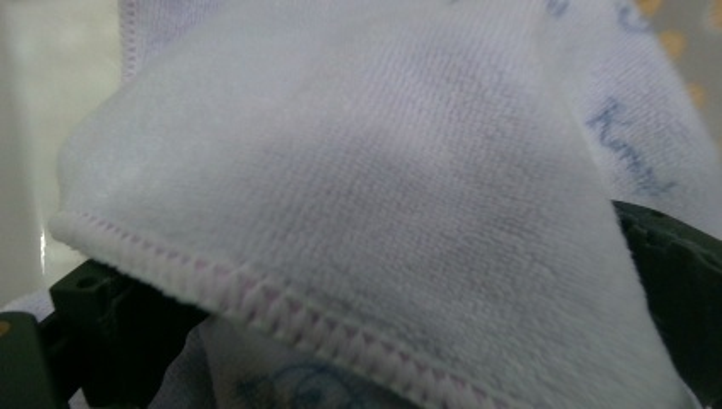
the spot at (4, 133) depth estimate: 117 millimetres
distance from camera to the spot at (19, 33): 127 millimetres
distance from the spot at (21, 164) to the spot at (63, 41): 45 millimetres
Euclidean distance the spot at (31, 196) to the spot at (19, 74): 43 millimetres
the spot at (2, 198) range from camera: 115 millimetres
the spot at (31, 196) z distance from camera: 119 millimetres
